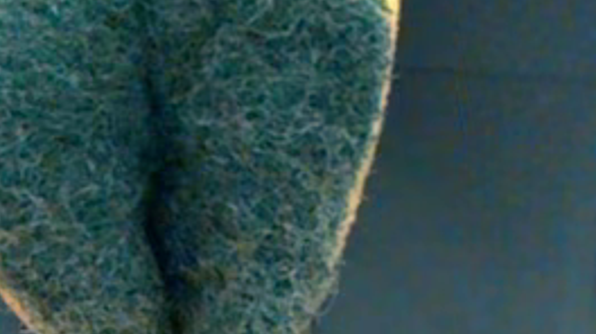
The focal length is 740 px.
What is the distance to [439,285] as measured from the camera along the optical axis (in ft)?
0.482

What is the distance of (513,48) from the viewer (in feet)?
0.467

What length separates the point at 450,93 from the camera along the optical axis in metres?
0.142

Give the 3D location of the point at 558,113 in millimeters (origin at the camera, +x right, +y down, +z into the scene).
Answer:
(47, -10, 146)

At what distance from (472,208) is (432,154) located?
0.043ft

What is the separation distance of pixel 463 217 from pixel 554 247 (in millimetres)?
18

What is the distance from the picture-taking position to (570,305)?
152mm

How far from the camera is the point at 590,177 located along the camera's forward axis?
0.149m

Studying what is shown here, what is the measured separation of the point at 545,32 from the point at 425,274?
0.050 meters

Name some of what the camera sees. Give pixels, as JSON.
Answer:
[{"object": "sponge", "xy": [143, 211]}]

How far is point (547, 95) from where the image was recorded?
0.145 m

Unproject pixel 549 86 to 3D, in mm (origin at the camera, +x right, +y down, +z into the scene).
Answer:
(46, -15, 145)

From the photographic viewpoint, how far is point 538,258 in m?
0.150

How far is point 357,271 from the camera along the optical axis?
144mm
